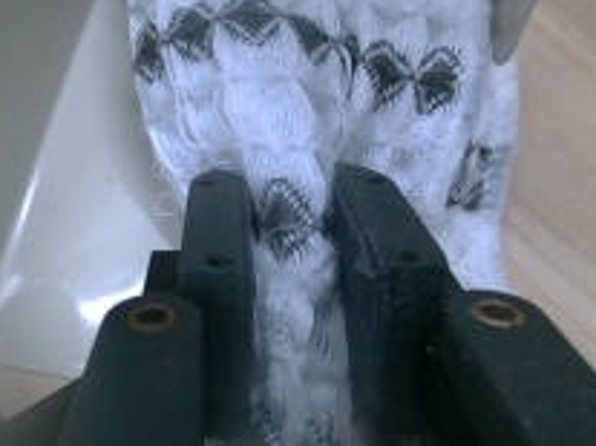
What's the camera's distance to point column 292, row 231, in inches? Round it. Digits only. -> 4
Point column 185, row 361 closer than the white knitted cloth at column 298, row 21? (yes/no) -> yes
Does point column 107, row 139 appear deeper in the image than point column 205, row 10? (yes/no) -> yes
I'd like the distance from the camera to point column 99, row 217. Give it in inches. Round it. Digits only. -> 5
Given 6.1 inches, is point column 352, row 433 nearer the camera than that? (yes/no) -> yes
